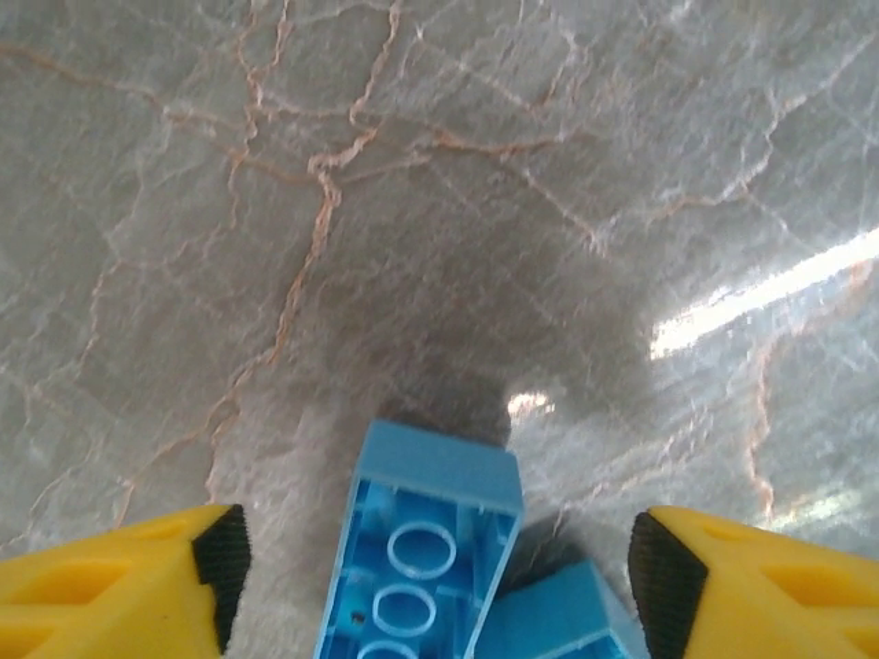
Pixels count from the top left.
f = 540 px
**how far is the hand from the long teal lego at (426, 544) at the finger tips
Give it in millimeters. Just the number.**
12

